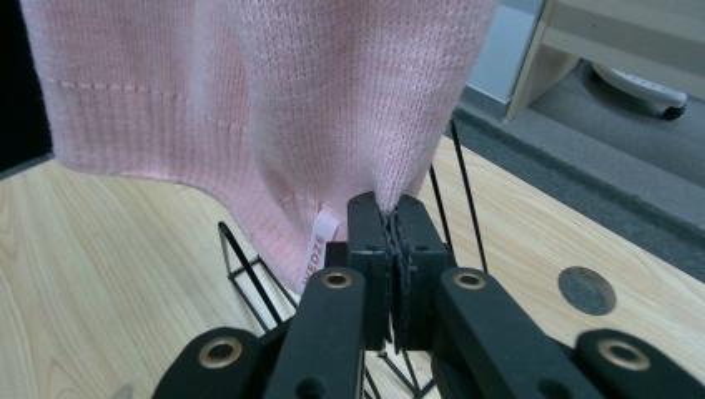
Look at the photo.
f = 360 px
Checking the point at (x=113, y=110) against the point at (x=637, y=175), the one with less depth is the point at (x=113, y=110).
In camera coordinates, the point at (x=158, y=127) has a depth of 16.1 cm.
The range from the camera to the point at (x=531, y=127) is 139.7 cm.
